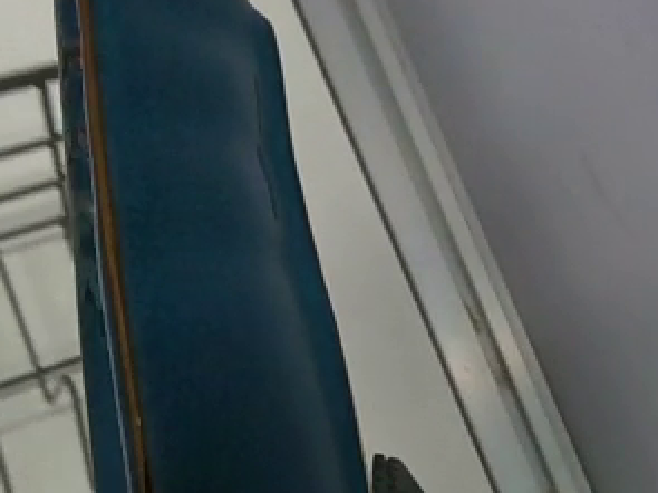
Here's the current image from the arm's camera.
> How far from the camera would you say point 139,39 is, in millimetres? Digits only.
107
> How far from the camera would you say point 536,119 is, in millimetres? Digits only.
402
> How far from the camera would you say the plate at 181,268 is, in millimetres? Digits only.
100
